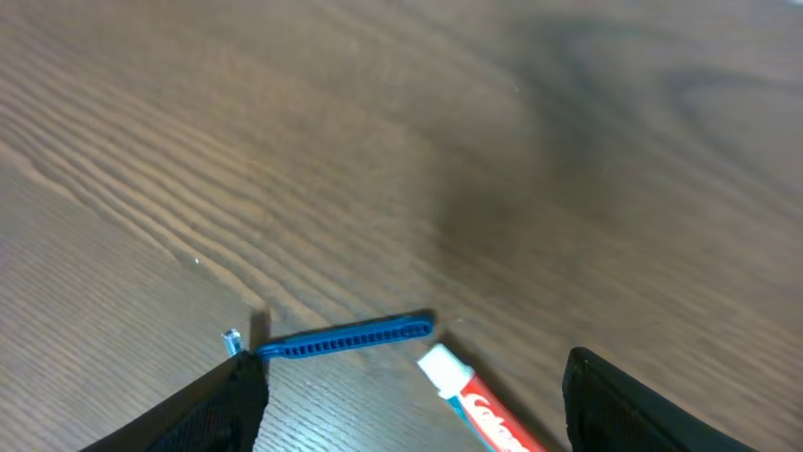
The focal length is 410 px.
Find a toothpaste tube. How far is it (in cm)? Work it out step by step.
Position in the image: (461, 387)
Endpoints: (465, 421), (492, 395)
Size in the image = sqrt((492 - 465)**2 + (421 - 395)**2) = 37 px
Actual size ~ 1.9 cm
Depth = focal length * actual size / size in the image = 410 * 1.9 / 37 = 21.1 cm
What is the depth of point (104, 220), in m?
0.263
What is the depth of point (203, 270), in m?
0.253
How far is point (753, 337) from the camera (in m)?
0.230
